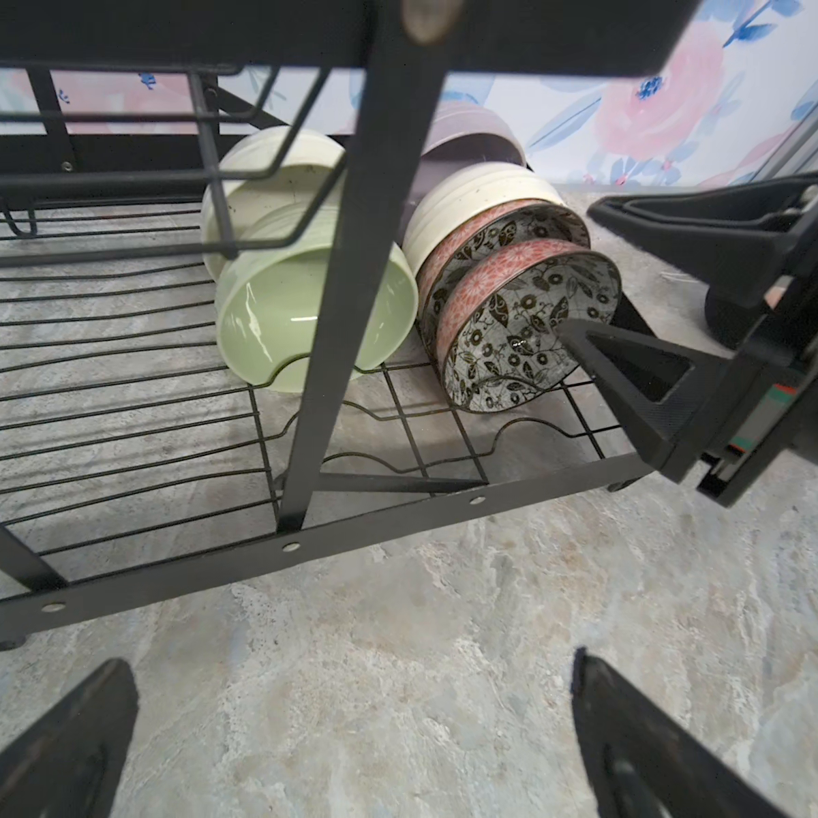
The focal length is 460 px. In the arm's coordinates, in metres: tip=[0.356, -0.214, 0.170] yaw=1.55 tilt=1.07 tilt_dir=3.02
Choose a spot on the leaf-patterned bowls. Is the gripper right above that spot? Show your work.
Leaf-patterned bowls: pixel (512, 333)
Going straight down, the gripper lands at: (304, 715)
Error right in the picture ≈ 0.122 m
Error up in the picture ≈ 0.202 m
Picture right, in the arm's axes = (cos(yaw), sin(yaw)) = (cos(1.55), sin(1.55)) = (0.021, 1.000)
Picture up, in the arm's axes = (-sin(yaw), cos(yaw)) = (-1.000, 0.021)
Move = error right × picture right + error up × picture up = 0.122 × (0.021, 1.000) + 0.202 × (-1.000, 0.021) = (-0.199, 0.126) m
Goal = tip + move = (0.356, -0.214) + (-0.199, 0.126) = (0.157, -0.088) m
Length of the move = √((-0.199)² + 0.126²) = 0.236 m
Lined up (within 0.02 m)? 0.236 ≥ 0.02, so no
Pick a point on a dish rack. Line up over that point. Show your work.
Dish rack: pixel (165, 577)
Going straight down, the gripper lands at: (304, 715)
Error right in the picture ≈ -0.065 m
Error up in the picture ≈ 0.045 m
Picture right, in the arm's axes = (cos(yaw), sin(yaw)) = (cos(1.55), sin(1.55)) = (0.021, 1.000)
Picture up, in the arm's axes = (-sin(yaw), cos(yaw)) = (-1.000, 0.021)
Move = error right × picture right + error up × picture up = -0.065 × (0.021, 1.000) + 0.045 × (-1.000, 0.021) = (-0.046, -0.064) m
Goal = tip + move = (0.356, -0.214) + (-0.046, -0.064) = (0.310, -0.278) m
Length of the move = √((-0.046)² + (-0.064)²) = 0.079 m
Already lined up (within 0.02 m)? 0.079 ≥ 0.02, so no
